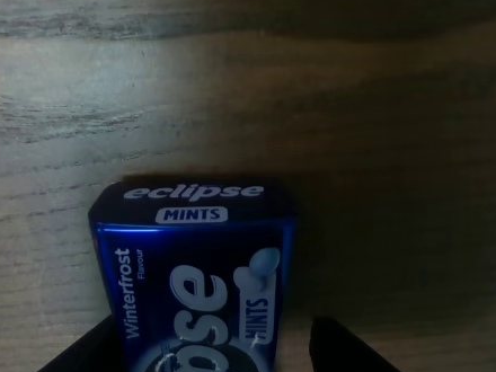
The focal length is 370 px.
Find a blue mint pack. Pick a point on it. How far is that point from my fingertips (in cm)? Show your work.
Where the fingertips would meet: pixel (228, 316), depth: about 9.9 cm
Blue mint pack: pixel (192, 233), depth: about 6.6 cm
Ahead = object depth - fingertip depth = 6.6 - 9.9 = -3.3 cm
Right of the fingertips: about -0.6 cm
Down from the fingertips: about -2.5 cm
Straight-line distance = sqrt(ahead^2 + right^2 + down^2) = sqrt((-3.3)^2 + (-0.6)^2 + (-2.5)^2) = 4.2 cm
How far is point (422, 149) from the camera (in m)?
0.09
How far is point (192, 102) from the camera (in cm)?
8.0
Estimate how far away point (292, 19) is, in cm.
7.4
